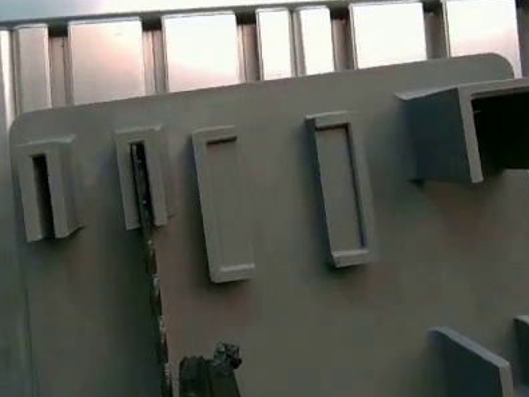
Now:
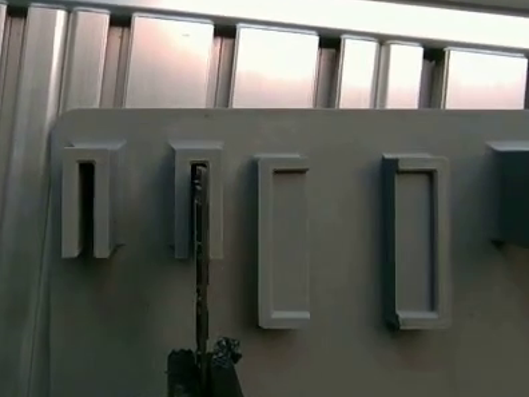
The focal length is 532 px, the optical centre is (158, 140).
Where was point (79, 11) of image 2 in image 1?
[20, 29]
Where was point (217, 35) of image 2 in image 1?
[146, 29]
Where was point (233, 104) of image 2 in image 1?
[169, 88]
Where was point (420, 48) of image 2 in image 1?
[326, 10]
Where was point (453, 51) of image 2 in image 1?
[355, 7]
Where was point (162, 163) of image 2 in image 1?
[110, 149]
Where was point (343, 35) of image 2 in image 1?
[257, 10]
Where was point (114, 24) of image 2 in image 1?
[53, 35]
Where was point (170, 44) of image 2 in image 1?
[105, 44]
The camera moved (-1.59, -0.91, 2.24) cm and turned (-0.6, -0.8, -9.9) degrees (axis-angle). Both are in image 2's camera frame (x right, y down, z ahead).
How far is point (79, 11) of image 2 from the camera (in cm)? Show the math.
In image 1: (20, 29)
Lens distortion: small
With the camera's turn undone = (20, 29) rotated by (0.6, 0.8, 9.9) degrees = (49, 2)
Disparity in x = 49 - 79 = -30 px
Pixels from centre = 49 - 158 = -109 px
Depth = (focal length * move right - pixels from centre * move ahead) / disparity = (532 * (-1.59) - (-109) * 2.24) / (-30) = (-845.88 - (-244.16)) / (-30) = -601.72 / (-30) = 20.1 cm
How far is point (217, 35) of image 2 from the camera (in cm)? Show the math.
In image 1: (146, 29)
Lens distortion: small
With the camera's turn undone = (146, 29) rotated by (0.6, 0.8, 9.9) degrees = (173, 23)
Disparity in x = 173 - 217 = -44 px
Pixels from centre = 173 - 158 = 15 px
Depth = (focal length * move right - pixels from centre * move ahead) / disparity = (532 * (-1.59) - 15 * 2.24) / (-44) = (-845.88 - 33.6) / (-44) = -879.48 / (-44) = 20.0 cm
